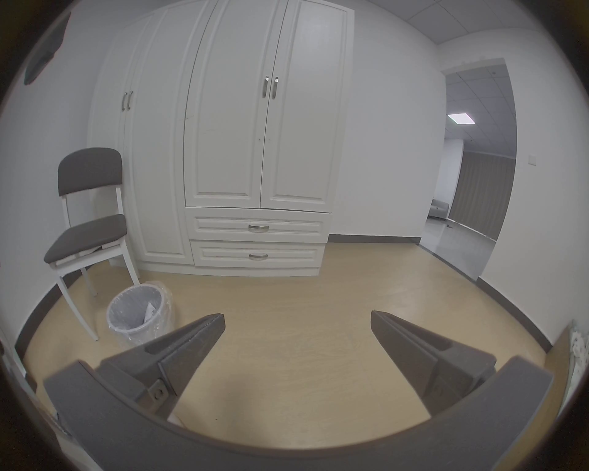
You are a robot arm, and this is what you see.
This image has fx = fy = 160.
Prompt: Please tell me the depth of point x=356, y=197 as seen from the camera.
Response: 1.459 meters

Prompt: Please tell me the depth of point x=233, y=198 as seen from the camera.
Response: 0.761 meters

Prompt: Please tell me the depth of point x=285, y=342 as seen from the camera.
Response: 0.594 meters

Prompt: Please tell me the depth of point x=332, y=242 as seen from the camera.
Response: 1.616 meters

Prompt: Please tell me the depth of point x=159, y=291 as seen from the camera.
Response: 0.448 meters

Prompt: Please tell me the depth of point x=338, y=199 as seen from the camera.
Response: 1.429 meters

